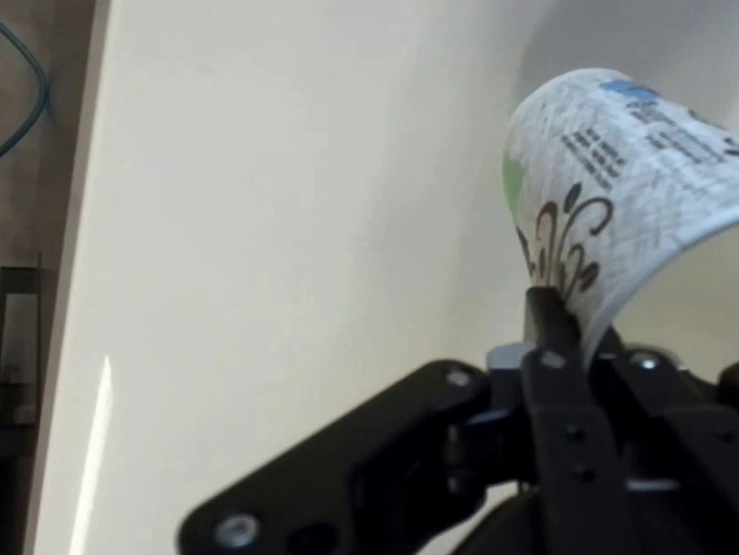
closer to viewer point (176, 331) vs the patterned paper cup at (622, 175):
The patterned paper cup at (622, 175).
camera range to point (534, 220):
170 mm.
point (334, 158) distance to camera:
240 mm.
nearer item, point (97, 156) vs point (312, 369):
Point (97, 156).
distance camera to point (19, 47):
922 mm.
